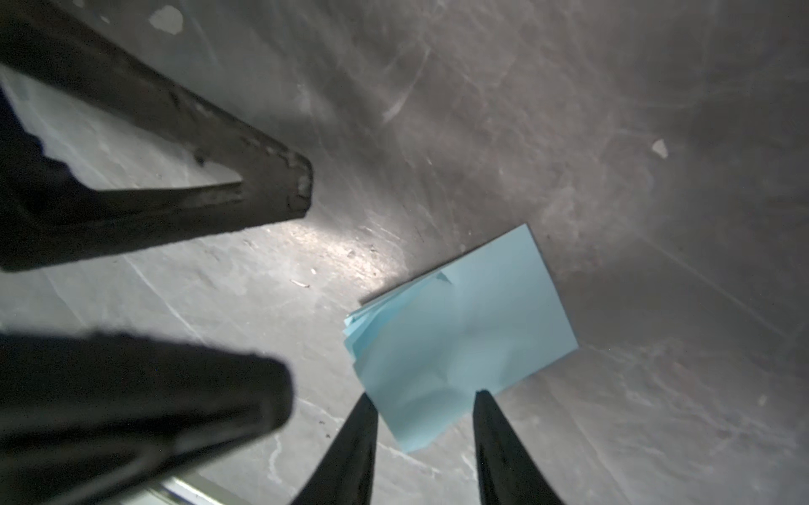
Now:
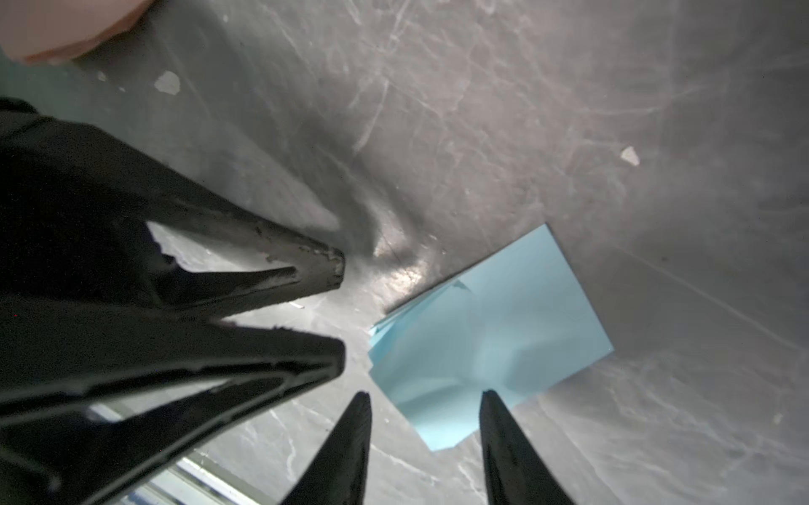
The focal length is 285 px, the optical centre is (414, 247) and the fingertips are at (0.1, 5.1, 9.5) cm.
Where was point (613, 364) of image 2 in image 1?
[621, 350]
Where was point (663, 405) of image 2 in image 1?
[666, 390]
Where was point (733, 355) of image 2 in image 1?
[730, 341]
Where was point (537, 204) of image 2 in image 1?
[569, 189]
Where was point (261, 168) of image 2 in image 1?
[274, 128]
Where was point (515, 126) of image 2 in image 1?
[556, 108]
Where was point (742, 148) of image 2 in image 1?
[758, 150]
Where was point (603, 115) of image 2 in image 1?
[639, 107]
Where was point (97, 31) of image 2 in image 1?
out of view
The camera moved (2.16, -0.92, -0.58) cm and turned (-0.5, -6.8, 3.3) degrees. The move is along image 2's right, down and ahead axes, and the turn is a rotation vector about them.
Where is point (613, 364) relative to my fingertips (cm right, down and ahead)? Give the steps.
In image 1: (621, 350)
Lens distortion: small
Without the rotation = (621, 350) rotated by (0.5, 6.8, -3.3) degrees = (683, 343)
Shift in x = 683 - 613 = 70 px
Pixels from centre = 683 - 414 = 269 px
Depth = (focal length · move right - pixels from centre · move ahead) / shift = (285 · 2.16 - 269 · (-0.58)) / 70 = (615.6 - (-156.02)) / 70 = 771.62 / 70 = 11.0 cm
Right of the camera ≈ 7.7 cm
Down from the camera ≈ 4.2 cm
From the fingertips = (right, down, depth) - fingertips = (7.7, 4.2, 11.0) - (0.1, 5.1, 9.5) = (7.6, -0.9, 1.5) cm
If I closed now, would that point be between the fingertips? no
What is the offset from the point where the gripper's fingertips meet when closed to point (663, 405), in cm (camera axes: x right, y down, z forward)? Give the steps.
In image 1: (666, 390)
Lens distortion: small
Without the rotation = (666, 390) rotated by (0.5, 6.8, -3.3) degrees = (742, 387)
Shift in x = 742 - 663 = 79 px
Pixels from centre = 742 - 414 = 328 px
Depth = (focal length · move right - pixels from centre · move ahead) / shift = (285 · 2.16 - 328 · (-0.58)) / 79 = (615.6 - (-190.24)) / 79 = 805.84 / 79 = 10.2 cm
Right of the camera ≈ 9.0 cm
Down from the camera ≈ 5.4 cm
From the fingertips = (right, down, depth) - fingertips = (9.0, 5.4, 10.2) - (0.1, 5.1, 9.5) = (8.9, 0.3, 0.7) cm
If I closed now, would that point be between the fingertips? no
